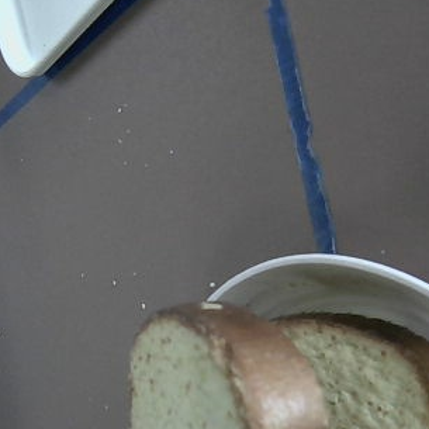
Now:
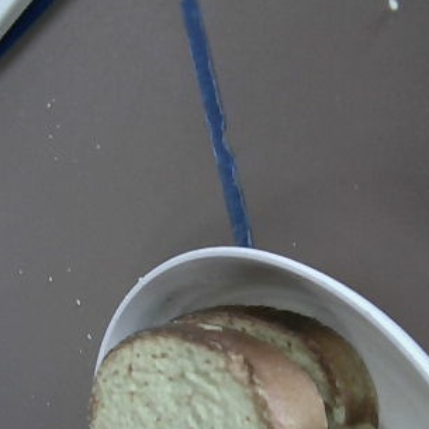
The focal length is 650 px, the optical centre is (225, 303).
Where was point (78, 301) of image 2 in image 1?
[143, 305]
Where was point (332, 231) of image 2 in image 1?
[426, 240]
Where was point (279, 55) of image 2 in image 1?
[374, 62]
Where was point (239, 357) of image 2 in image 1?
moved
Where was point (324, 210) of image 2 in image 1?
[418, 218]
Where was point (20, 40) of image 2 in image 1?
[91, 45]
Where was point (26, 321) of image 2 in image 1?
[86, 324]
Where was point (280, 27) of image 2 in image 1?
[376, 34]
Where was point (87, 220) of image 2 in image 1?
[157, 224]
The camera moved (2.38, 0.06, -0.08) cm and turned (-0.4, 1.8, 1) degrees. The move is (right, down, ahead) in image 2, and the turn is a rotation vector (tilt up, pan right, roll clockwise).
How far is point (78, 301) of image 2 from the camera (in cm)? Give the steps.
Match in image 1: (143, 305)
Lens distortion: small
With the camera's turn undone = (143, 305) rotated by (0.4, -1.8, -1) degrees = (122, 302)
Parallax in x = 122 - 78 = 44 px
Pixels from centre = 122 - 225 = -103 px
Depth = (focal length * move right - pixels from centre * move ahead) / parallax = (650 * 2.38 - (-103) * (-0.08)) / 44 = (1547 - 8.24) / 44 = 1538.76 / 44 = 35.0 cm
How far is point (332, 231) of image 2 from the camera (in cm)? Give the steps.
Match in image 1: (426, 240)
Lens distortion: small
With the camera's turn undone = (426, 240) rotated by (0.4, -1.8, -1) degrees = (403, 233)
Parallax in x = 403 - 332 = 71 px
Pixels from centre = 403 - 225 = 178 px
Depth = (focal length * move right - pixels from centre * move ahead) / parallax = (650 * 2.38 - 178 * (-0.08)) / 71 = (1547 - (-14.24)) / 71 = 1561.24 / 71 = 22.0 cm
